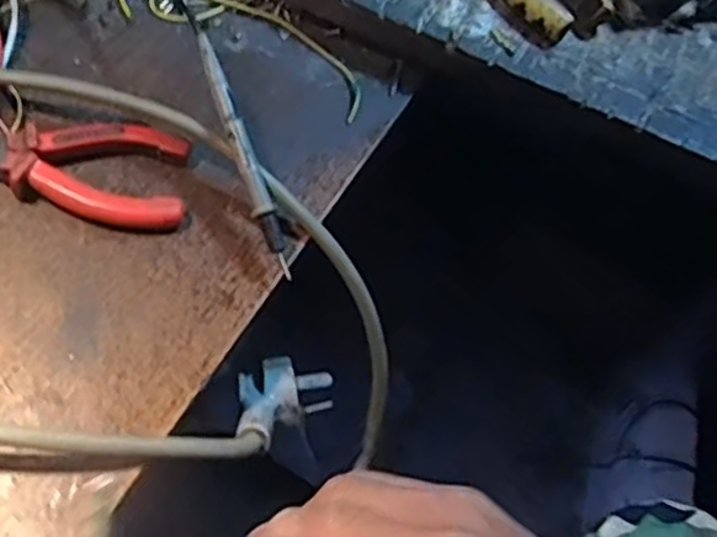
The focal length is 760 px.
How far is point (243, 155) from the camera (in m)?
0.35
